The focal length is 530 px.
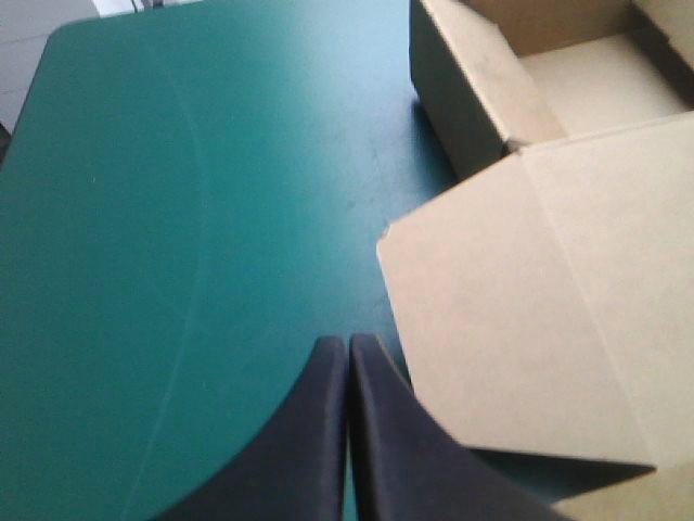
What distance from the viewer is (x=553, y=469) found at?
0.30 metres

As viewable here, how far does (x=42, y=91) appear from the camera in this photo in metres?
0.56

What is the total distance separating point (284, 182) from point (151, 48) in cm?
26.2

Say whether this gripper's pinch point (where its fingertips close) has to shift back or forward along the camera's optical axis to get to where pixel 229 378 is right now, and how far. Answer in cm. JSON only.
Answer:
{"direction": "forward", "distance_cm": 22.7}

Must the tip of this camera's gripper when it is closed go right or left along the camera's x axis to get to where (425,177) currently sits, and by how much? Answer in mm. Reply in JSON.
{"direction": "right", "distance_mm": 67}

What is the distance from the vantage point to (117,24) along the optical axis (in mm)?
622

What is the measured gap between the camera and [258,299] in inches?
15.05

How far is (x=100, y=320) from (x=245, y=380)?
0.12 meters

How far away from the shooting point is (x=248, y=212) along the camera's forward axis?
1.422 ft

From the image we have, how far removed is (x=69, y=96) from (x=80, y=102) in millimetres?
18

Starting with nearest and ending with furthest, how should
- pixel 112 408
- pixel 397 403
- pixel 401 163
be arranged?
pixel 397 403 < pixel 112 408 < pixel 401 163

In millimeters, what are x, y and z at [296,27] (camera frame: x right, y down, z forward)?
(-50, -224, 586)

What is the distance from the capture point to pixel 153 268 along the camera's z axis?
0.41m

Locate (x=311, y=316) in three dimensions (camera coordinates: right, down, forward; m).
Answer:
(-0.021, 0.057, 0.370)

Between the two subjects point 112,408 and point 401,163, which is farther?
point 401,163

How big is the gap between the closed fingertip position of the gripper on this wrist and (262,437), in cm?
4.5

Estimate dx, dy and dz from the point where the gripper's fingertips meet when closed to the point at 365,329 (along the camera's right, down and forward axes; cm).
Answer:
(1.4, 3.3, 24.1)

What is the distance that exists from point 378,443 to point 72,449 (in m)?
0.32

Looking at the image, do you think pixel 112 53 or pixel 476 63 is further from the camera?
pixel 112 53

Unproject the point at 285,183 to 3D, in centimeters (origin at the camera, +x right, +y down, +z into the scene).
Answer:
(-4.8, -4.2, 44.9)

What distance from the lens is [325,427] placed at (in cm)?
8.0

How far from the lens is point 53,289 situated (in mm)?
401

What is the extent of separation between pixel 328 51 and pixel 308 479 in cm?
53.5

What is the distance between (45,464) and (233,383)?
11.7 centimetres

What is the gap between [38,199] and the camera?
1.512 ft

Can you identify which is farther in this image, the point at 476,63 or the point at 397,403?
the point at 476,63

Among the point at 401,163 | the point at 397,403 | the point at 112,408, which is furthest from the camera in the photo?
the point at 401,163
